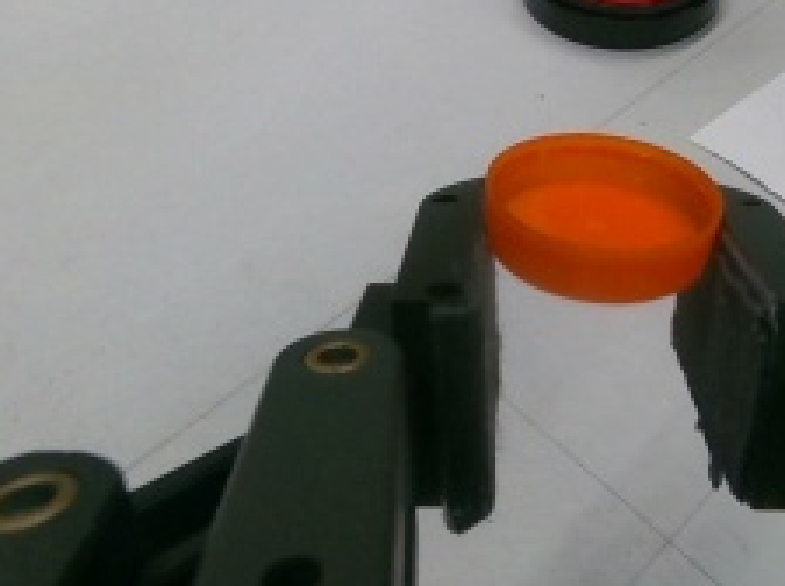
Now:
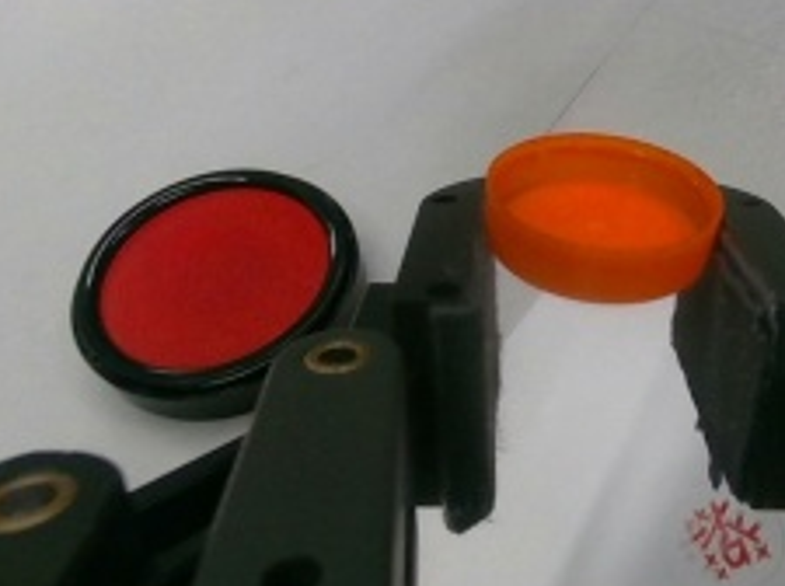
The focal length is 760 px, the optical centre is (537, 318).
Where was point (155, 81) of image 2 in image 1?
out of view
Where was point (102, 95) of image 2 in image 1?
out of view
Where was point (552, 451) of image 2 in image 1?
out of view
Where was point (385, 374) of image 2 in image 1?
on the gripper
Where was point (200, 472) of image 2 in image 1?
on the gripper
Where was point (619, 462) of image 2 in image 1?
out of view
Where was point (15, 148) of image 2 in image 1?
out of view
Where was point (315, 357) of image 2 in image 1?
on the gripper
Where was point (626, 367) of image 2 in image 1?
out of view
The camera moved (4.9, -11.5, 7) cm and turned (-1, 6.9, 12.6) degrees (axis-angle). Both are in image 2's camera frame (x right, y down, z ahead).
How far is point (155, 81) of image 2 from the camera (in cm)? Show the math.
In image 1: out of view, so can't triangulate
Depth by eye ~ 24.4 cm
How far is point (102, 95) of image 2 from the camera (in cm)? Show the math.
In image 1: out of view, so can't triangulate
Depth by eye ~ 24.1 cm
